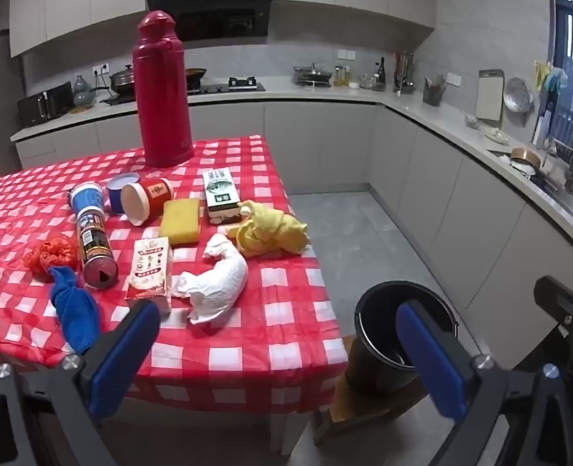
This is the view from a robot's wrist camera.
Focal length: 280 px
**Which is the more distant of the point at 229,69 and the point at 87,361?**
The point at 229,69

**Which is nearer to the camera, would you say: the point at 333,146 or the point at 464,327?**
The point at 464,327

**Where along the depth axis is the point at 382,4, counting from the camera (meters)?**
1.5 m

